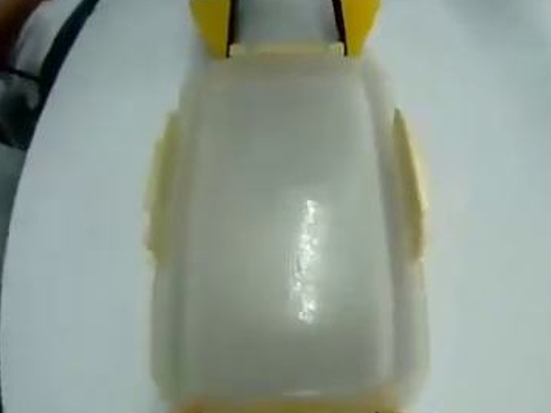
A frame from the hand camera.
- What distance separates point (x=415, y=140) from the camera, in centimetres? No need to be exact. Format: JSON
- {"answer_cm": 15}
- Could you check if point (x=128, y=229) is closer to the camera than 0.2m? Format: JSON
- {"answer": true}
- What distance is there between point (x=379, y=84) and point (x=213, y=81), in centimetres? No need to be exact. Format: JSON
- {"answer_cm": 9}
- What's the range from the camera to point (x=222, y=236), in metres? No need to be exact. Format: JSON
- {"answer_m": 0.13}
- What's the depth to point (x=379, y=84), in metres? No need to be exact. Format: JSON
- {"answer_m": 0.17}
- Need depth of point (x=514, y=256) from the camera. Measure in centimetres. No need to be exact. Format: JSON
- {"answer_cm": 13}
